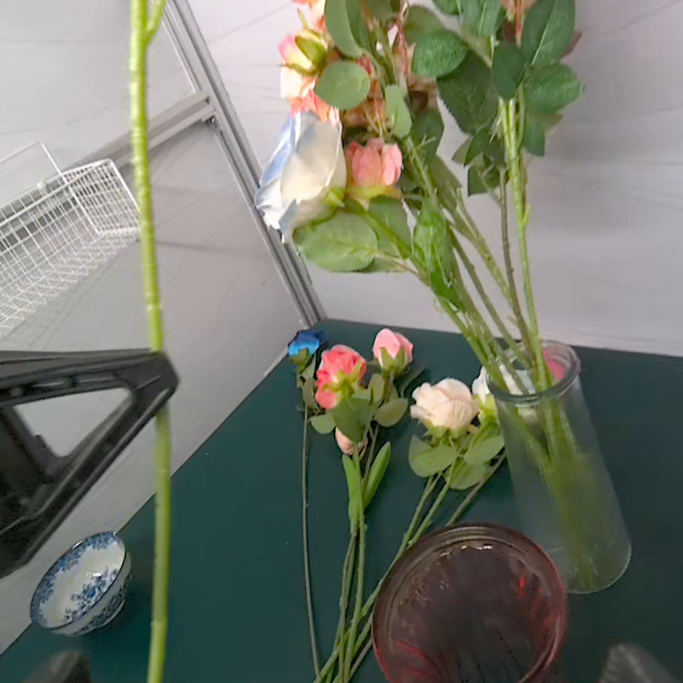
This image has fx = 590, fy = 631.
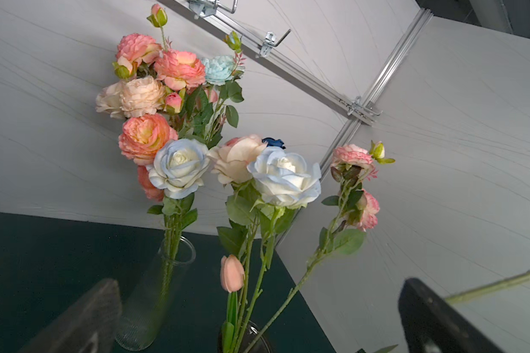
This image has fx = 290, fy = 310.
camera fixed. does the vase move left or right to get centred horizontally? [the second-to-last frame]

Left.

